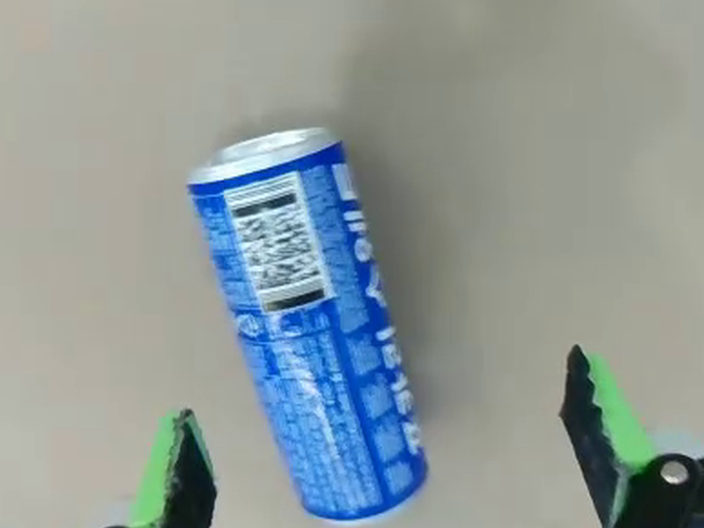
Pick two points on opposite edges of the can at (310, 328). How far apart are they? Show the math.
True size ≈ 5.1 cm
Edges: (242, 351), (386, 303)
Size in the image = √((386 − 242)² + (351 − 303)²) = 152 px
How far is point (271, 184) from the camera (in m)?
0.19
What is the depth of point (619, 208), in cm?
23.5
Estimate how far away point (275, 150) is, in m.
0.20
